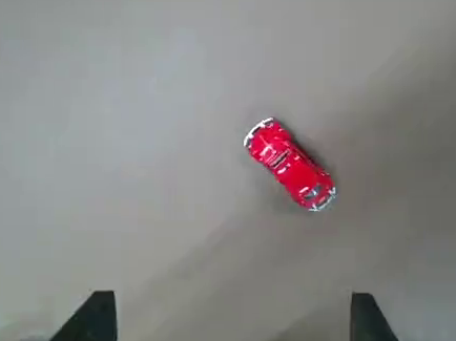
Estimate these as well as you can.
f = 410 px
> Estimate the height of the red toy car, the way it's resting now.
1.3 inches
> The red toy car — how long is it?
4.6 inches
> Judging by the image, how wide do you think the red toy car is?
1.5 inches
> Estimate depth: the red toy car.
17.0 inches
